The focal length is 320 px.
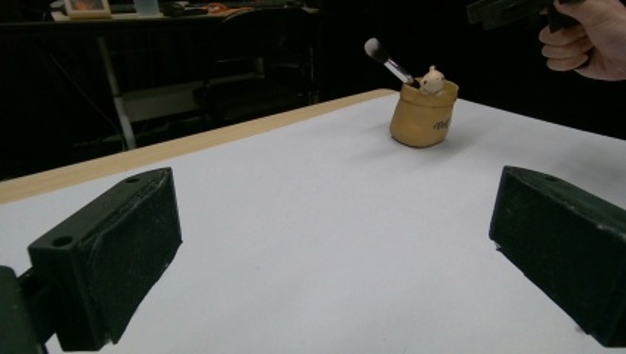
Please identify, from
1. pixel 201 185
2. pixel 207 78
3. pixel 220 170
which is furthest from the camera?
pixel 207 78

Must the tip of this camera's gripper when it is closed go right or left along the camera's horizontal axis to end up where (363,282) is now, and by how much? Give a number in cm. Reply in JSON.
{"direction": "right", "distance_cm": 2.9}

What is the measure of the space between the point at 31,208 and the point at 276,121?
351 mm

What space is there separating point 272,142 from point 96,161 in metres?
0.24

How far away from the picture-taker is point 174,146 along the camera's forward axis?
0.48m

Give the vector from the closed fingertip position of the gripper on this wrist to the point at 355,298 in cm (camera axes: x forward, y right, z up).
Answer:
(11.8, 2.0, -8.5)

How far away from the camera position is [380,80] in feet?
5.15

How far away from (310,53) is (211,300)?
1.32m

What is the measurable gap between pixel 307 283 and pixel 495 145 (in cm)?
36.5

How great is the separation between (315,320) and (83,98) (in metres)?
1.84

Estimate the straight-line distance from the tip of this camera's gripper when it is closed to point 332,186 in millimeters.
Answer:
246

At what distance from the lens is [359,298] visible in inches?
9.05

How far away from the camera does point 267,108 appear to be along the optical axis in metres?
1.29

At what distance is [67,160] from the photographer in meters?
1.65

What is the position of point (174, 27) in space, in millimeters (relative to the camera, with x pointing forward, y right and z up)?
(1012, -439, 477)

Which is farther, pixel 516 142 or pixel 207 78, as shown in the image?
pixel 207 78

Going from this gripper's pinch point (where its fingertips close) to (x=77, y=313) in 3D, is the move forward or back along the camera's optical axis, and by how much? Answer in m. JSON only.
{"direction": "back", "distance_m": 0.053}

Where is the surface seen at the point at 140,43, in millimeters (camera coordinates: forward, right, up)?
(1621, -878, 683)

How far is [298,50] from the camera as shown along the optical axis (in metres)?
1.30

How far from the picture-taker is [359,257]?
265 mm

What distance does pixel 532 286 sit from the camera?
0.24 metres

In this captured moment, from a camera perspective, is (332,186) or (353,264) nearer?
(353,264)

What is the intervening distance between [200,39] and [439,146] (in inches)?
66.15

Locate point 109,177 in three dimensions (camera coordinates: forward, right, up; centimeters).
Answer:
(36.8, -23.5, -0.1)

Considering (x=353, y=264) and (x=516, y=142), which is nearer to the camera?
(x=353, y=264)

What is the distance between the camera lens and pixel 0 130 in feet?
4.76

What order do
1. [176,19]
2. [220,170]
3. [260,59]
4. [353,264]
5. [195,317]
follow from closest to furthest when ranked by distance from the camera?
[195,317]
[353,264]
[220,170]
[176,19]
[260,59]
